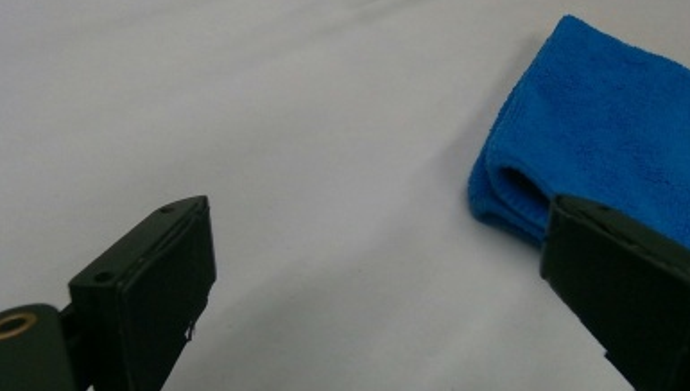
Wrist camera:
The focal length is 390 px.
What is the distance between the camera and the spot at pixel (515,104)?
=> Its depth is about 16.8 cm.
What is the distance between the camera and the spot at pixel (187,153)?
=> Its depth is about 16.1 cm.
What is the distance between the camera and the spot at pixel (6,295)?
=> Its depth is about 12.1 cm.
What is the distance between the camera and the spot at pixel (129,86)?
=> Its depth is about 17.8 cm.
